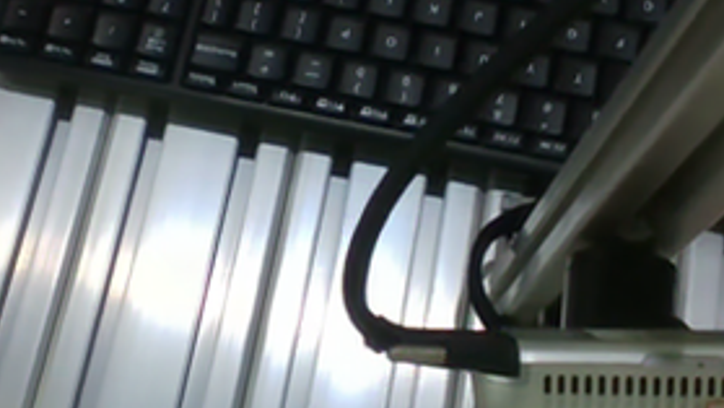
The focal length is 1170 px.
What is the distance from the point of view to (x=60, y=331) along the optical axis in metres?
0.457

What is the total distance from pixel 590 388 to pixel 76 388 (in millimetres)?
246

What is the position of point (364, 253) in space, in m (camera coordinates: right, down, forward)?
(0.001, 0.011, 0.261)

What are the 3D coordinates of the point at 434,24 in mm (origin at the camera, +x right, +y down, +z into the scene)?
(30, -73, 483)

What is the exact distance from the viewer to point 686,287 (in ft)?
1.579

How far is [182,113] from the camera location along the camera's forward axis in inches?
19.11

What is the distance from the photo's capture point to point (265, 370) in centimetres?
45.8

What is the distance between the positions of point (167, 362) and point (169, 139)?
0.094 meters

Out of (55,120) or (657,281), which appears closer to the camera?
(657,281)

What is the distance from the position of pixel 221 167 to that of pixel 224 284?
0.050m

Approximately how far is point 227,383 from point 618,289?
0.194 m

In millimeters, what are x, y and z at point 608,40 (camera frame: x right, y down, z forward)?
(100, -67, 490)

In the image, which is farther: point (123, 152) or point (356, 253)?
point (123, 152)

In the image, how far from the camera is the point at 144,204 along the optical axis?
480 millimetres

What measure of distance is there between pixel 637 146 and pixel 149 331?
0.808ft

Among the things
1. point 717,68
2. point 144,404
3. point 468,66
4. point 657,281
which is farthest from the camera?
point 468,66

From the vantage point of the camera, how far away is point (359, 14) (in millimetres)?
486

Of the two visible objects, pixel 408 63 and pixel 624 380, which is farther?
pixel 408 63

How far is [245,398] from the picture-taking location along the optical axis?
45.4 centimetres

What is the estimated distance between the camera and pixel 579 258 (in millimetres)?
320

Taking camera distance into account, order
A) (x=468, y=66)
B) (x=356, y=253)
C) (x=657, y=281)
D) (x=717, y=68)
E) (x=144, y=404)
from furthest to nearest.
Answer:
(x=468, y=66) → (x=144, y=404) → (x=657, y=281) → (x=356, y=253) → (x=717, y=68)

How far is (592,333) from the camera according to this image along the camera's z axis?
27.8 centimetres
